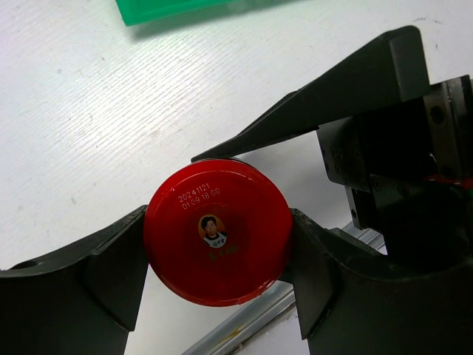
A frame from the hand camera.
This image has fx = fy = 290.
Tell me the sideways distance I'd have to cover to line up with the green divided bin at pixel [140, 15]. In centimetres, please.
left 7.0

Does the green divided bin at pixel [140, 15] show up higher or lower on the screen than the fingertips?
higher

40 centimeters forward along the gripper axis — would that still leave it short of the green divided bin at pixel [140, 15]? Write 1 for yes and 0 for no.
0

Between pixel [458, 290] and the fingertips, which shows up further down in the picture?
pixel [458, 290]

